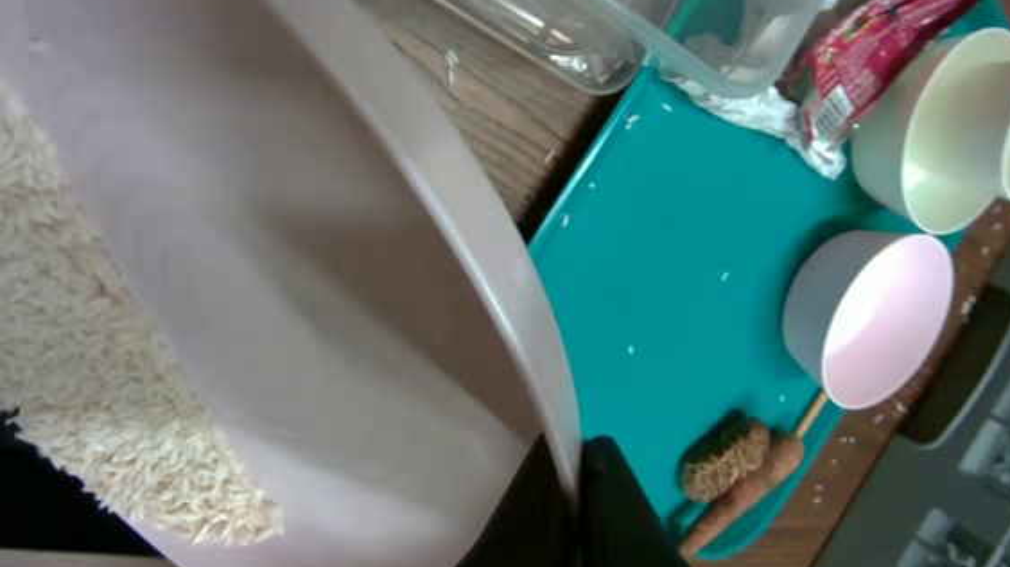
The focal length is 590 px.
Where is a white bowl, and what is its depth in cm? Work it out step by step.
Location: (879, 347)
Opposite edges: (807, 370), (936, 240)
Apparent size = √((936 − 807)² + (370 − 240)²) = 183 px
Real size ≈ 11.3 cm
Depth = focal length × real size / apparent size = 590 × 11.3 / 183 = 36.4 cm
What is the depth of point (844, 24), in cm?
28.3
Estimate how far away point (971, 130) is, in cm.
30.2
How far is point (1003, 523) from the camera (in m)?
0.44
